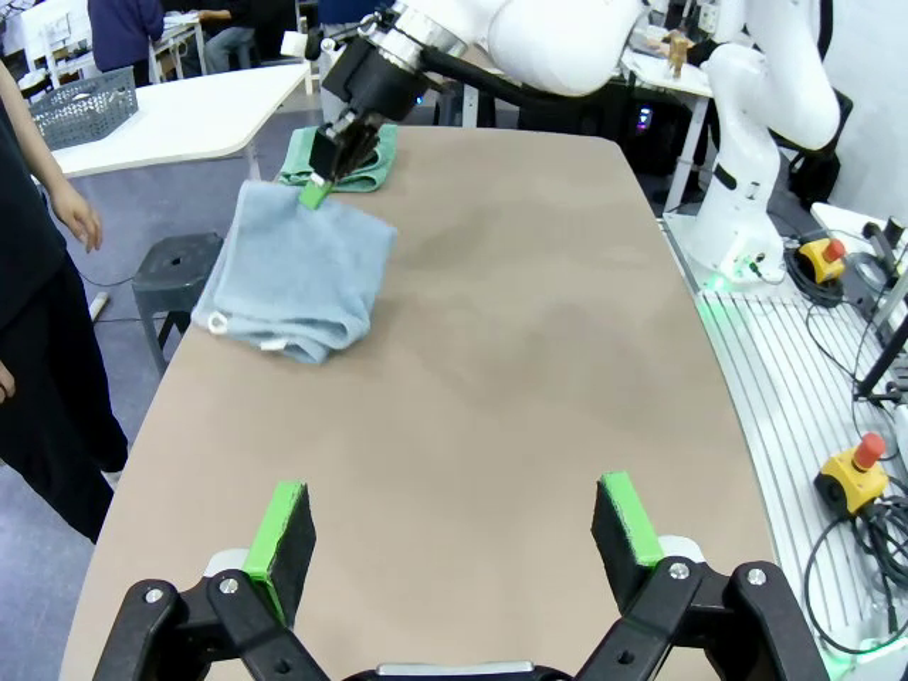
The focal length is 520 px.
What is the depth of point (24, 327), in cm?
62.2
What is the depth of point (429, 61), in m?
0.43
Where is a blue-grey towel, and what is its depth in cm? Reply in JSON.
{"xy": [298, 271], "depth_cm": 52.5}
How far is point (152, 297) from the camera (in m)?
1.32
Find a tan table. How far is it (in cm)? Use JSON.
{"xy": [524, 356], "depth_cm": 52.0}
